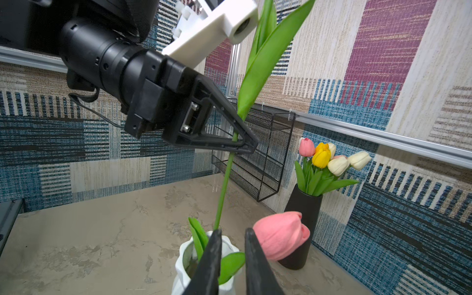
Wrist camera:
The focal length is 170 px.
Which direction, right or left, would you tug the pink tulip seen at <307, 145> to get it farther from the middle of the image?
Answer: Right.
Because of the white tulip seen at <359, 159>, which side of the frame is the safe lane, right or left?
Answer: Left.
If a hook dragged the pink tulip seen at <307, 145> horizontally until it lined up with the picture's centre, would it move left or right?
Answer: Left.
